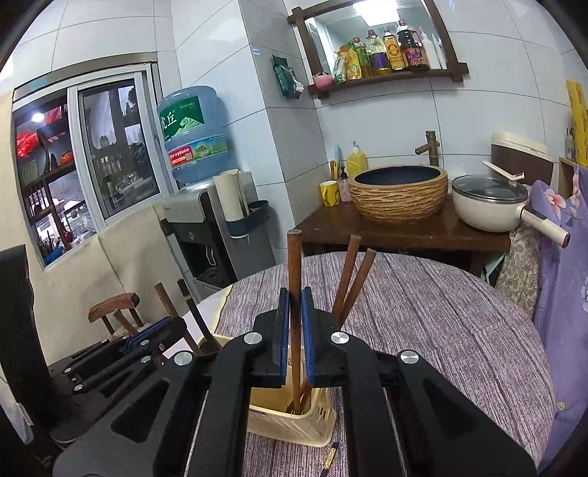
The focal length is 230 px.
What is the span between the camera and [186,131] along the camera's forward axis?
0.686 metres

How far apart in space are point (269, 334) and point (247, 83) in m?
0.897

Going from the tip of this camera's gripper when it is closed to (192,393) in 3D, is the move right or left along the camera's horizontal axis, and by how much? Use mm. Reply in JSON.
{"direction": "left", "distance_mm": 34}

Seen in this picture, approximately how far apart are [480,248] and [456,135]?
549 mm

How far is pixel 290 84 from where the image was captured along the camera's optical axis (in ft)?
2.464

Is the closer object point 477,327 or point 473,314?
point 477,327

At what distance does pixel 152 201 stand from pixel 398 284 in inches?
40.12

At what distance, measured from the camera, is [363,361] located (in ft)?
0.211

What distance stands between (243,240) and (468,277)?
29.99 inches

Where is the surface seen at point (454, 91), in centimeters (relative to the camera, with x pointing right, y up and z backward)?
(67.5, 61.7, -62.7)

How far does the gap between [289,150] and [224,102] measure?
35.4 centimetres

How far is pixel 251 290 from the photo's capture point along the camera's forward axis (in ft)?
1.813

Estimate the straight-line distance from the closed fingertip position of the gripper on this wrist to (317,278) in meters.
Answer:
0.417

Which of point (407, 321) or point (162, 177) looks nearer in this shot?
point (407, 321)

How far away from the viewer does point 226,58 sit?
2.239 feet

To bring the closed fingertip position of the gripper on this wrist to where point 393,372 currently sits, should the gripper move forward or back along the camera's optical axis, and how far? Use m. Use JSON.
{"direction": "back", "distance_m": 0.068}

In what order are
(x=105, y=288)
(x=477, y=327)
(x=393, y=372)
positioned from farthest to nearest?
(x=105, y=288), (x=477, y=327), (x=393, y=372)

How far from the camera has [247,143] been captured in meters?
0.840

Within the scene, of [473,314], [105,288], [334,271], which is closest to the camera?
[473,314]

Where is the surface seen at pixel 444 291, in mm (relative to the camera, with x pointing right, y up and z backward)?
(304, -110, -377)

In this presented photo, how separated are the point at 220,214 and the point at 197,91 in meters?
0.485

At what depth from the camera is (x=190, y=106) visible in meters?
0.655

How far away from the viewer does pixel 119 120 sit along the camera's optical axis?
727 millimetres

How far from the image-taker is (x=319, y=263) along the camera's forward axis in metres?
0.597

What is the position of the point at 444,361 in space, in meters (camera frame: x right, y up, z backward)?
(0.224, -0.188, -0.246)

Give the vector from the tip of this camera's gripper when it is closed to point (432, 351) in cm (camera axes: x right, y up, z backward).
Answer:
(21.1, -14.1, -14.0)

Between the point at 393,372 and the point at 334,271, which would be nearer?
the point at 393,372
